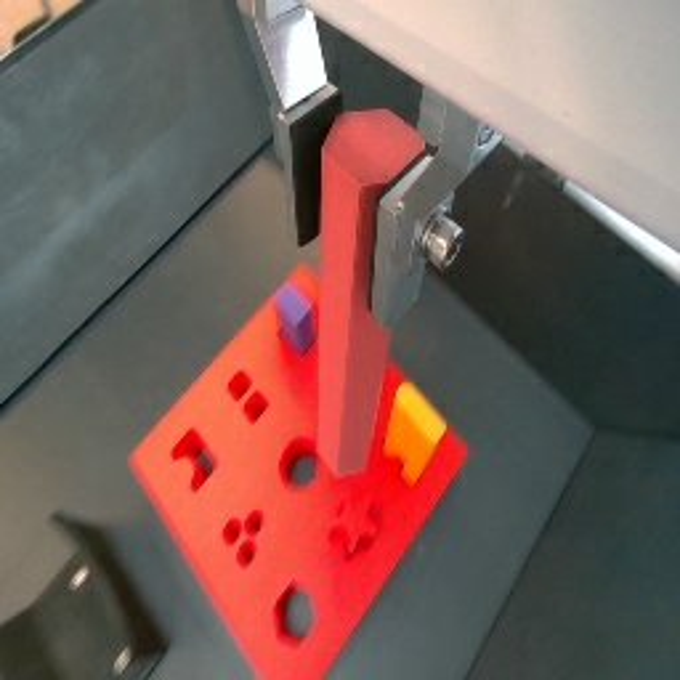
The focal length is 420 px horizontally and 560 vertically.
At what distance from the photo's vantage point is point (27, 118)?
45.5 centimetres

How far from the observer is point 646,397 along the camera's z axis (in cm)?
37.6

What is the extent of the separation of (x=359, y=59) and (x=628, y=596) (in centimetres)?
44.7

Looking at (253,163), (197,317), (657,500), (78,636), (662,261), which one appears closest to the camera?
(662,261)

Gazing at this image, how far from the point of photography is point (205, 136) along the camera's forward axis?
54.3 centimetres

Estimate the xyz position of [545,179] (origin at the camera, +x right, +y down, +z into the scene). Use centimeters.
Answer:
(18.9, -10.7, 36.4)

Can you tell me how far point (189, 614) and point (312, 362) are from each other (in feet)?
0.710

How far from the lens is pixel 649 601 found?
12.39 inches

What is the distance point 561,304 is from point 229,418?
0.334m

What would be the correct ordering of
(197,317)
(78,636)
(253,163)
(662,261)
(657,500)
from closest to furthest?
(662,261) → (657,500) → (78,636) → (197,317) → (253,163)

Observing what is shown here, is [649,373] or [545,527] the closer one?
[649,373]

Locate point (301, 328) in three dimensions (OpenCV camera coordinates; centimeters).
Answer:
(-2.9, -0.8, 39.1)

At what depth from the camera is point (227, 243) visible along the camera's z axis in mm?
534

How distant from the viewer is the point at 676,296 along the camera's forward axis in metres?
0.323

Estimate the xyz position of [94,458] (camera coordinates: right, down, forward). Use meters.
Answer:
(-0.259, 0.097, 0.448)

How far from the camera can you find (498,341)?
475 mm

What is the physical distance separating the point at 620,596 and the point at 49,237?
0.623 m

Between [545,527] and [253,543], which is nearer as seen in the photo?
[253,543]

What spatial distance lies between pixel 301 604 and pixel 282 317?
20.2 centimetres

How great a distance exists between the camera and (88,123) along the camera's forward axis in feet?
1.581

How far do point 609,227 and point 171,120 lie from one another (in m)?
0.491

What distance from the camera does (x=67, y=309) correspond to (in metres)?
0.487

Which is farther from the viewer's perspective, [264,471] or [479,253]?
[479,253]
